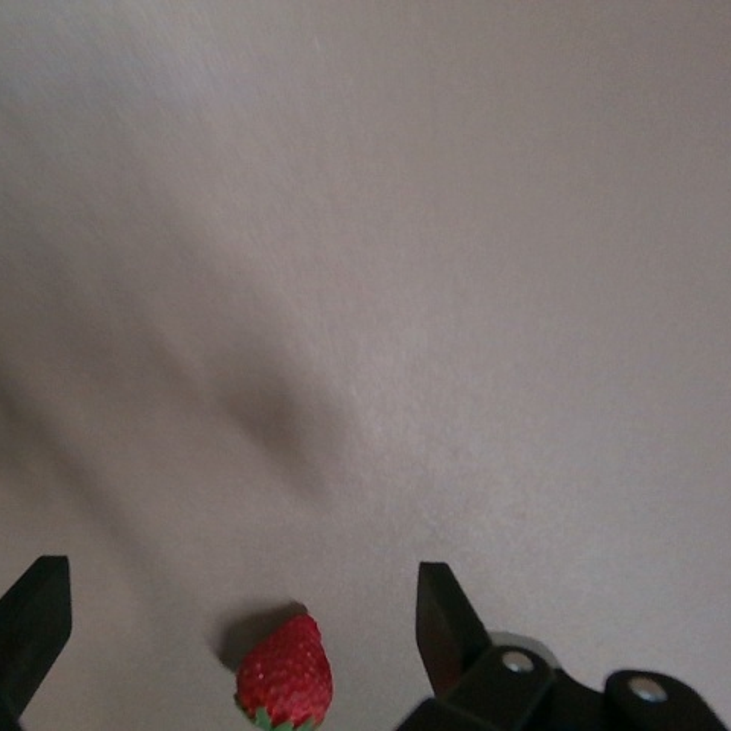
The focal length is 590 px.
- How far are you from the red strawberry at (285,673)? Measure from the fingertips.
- 0.04 m.
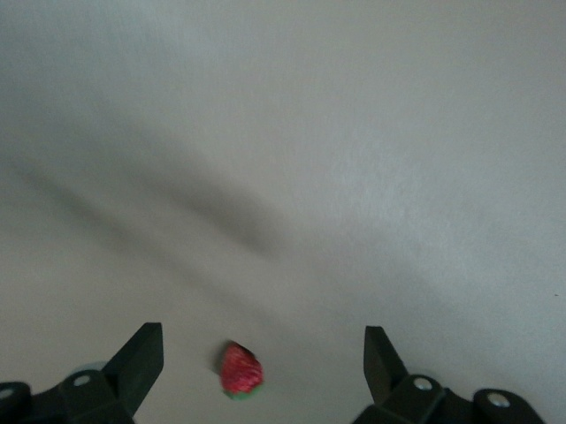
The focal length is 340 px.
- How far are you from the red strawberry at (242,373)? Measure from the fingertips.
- 0.09 m.
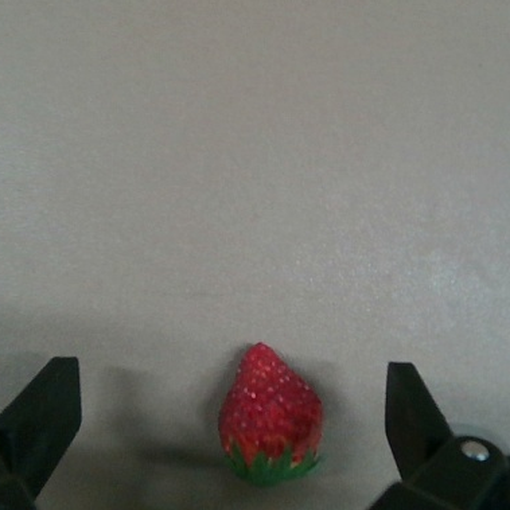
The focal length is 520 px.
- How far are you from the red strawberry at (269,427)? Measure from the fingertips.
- 0.02 m.
